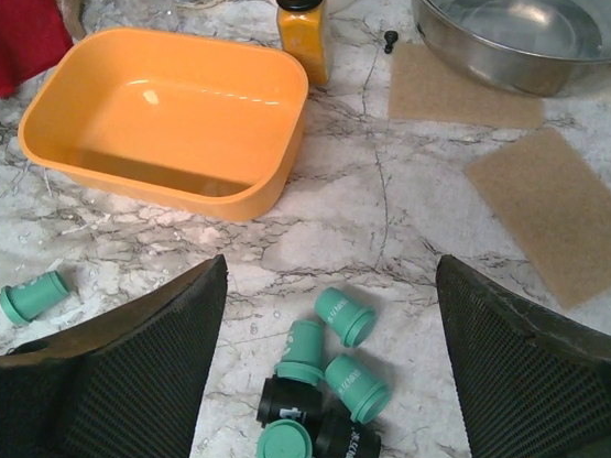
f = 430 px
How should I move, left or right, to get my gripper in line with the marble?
right
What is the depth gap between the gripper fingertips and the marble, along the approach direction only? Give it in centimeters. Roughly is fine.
18
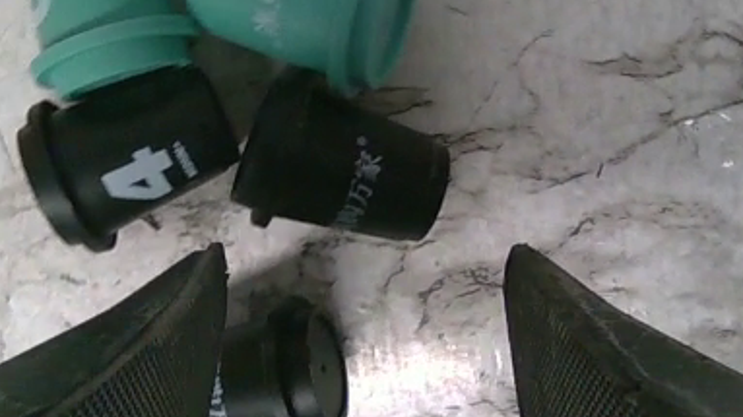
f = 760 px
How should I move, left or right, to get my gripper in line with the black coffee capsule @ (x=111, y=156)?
left
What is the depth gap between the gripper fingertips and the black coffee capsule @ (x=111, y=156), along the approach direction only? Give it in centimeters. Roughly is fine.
3
